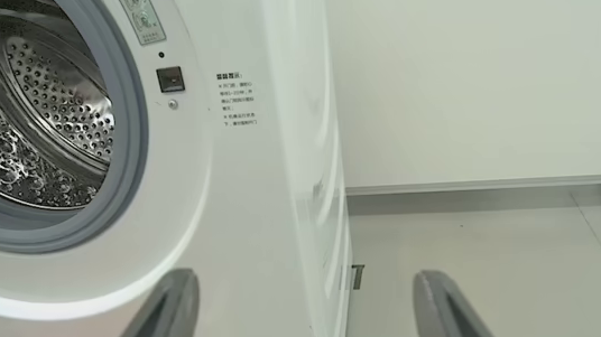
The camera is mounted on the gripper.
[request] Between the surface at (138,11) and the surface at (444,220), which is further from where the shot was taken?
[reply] the surface at (444,220)
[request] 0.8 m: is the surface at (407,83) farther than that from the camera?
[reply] yes
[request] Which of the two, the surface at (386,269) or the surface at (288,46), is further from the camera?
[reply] the surface at (386,269)
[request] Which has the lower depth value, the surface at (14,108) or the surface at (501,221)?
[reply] the surface at (14,108)
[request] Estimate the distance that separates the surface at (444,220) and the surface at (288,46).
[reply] 0.794 m
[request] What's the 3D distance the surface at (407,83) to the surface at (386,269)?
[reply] 0.369 m
